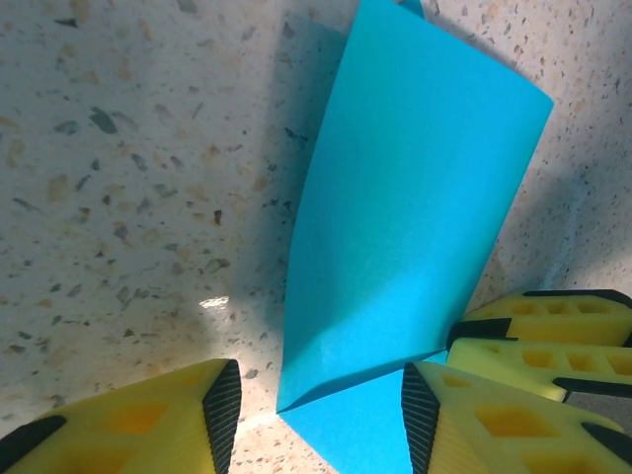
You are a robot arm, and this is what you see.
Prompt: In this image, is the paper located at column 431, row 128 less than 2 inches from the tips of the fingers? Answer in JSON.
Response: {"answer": false}

